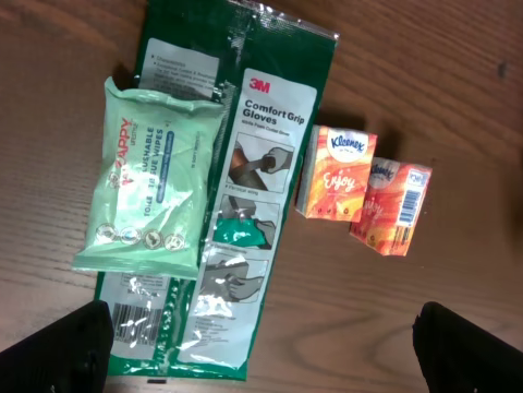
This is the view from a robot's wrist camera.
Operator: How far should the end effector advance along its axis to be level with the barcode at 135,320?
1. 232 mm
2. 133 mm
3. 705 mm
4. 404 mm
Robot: 2.
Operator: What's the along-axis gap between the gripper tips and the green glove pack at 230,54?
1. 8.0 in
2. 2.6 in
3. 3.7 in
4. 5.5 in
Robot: 1.
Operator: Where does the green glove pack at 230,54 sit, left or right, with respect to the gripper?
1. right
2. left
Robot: 2.
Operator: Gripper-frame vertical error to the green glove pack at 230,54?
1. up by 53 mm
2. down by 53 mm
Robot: 1.
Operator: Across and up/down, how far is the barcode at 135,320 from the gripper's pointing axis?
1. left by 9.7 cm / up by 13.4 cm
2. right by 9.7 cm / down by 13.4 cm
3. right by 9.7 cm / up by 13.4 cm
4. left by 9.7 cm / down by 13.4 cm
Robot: 4.
